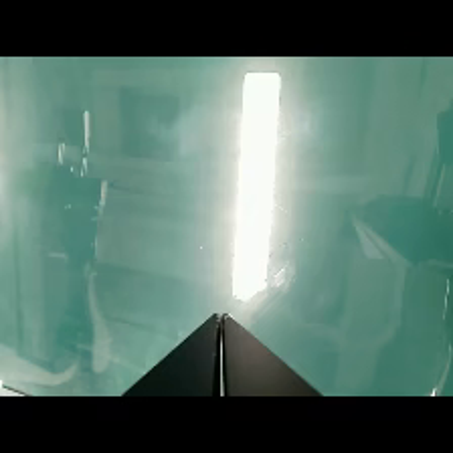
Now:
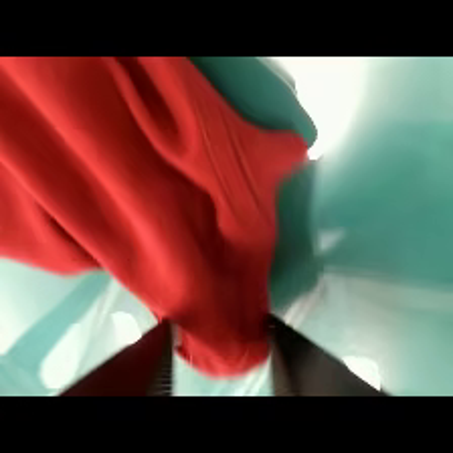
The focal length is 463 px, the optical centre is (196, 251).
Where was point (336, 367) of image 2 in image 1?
on the gripper
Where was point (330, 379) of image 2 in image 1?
on the gripper
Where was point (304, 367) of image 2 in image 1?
on the gripper
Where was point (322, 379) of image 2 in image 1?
on the gripper
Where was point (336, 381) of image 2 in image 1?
on the gripper
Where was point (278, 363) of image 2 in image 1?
on the gripper
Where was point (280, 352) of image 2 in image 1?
on the gripper
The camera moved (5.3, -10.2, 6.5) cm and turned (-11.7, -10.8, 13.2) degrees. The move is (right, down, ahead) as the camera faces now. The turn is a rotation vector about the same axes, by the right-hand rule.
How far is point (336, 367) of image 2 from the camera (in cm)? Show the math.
In image 1: it moves with the camera, so can't triangulate
Depth: about 11.9 cm
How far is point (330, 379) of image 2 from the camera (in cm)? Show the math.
In image 1: it moves with the camera, so can't triangulate
Depth: about 11.2 cm
